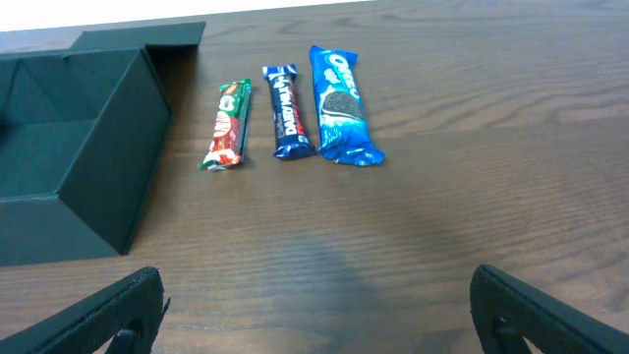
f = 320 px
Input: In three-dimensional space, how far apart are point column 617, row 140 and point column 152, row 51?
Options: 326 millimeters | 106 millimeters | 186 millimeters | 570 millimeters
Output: 570 millimeters
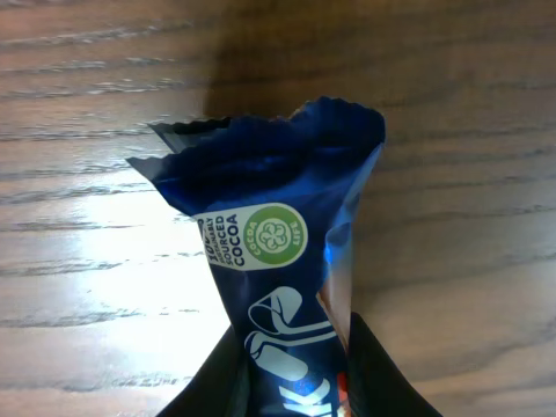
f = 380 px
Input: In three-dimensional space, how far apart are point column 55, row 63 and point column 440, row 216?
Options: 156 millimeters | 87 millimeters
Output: 87 millimeters
